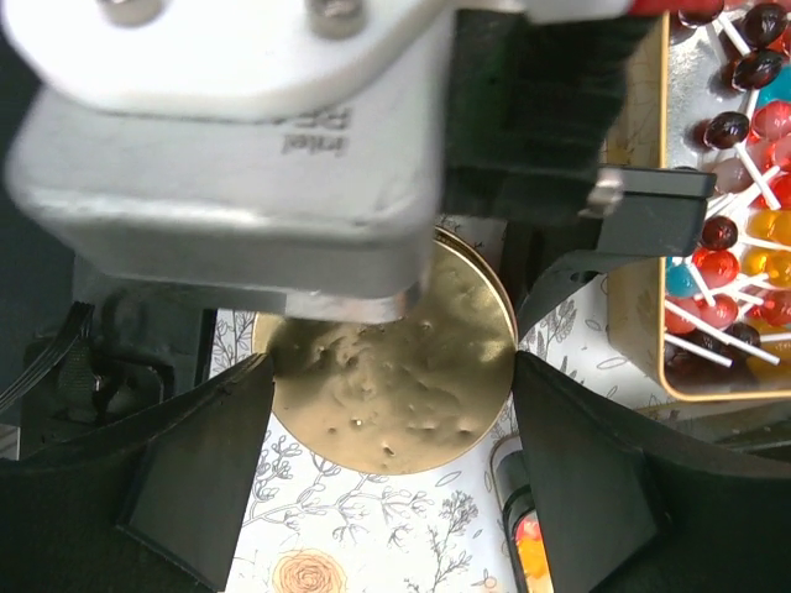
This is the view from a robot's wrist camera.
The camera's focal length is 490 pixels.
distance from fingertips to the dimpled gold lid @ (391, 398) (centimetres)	1.1
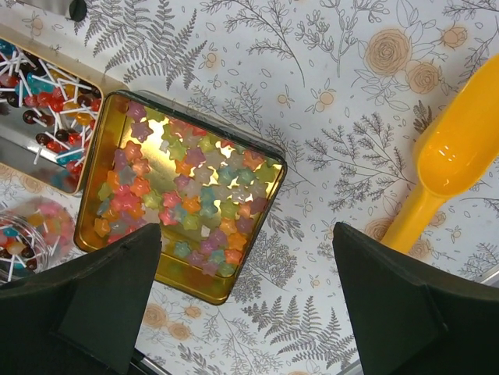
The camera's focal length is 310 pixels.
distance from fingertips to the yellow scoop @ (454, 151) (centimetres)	22.7
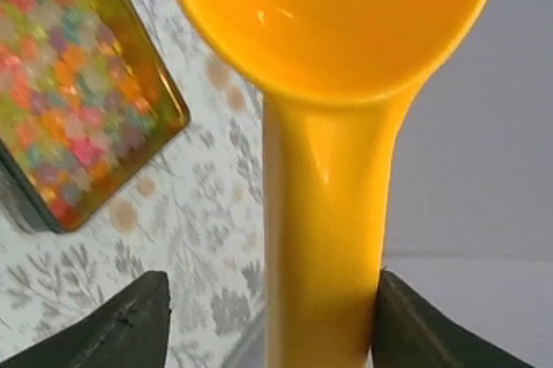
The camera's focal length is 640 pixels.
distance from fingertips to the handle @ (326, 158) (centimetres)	4.7
